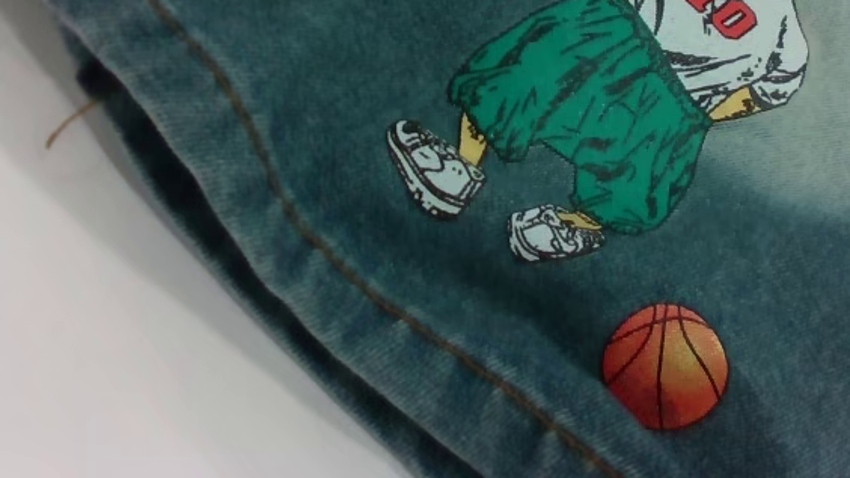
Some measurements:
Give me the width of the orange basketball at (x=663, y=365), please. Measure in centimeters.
2.7 centimeters
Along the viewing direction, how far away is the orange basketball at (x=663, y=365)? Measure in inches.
7.9 inches
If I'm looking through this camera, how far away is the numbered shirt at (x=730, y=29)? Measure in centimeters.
24.8 centimeters
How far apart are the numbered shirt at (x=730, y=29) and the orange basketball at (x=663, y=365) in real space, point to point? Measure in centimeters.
9.5 centimeters
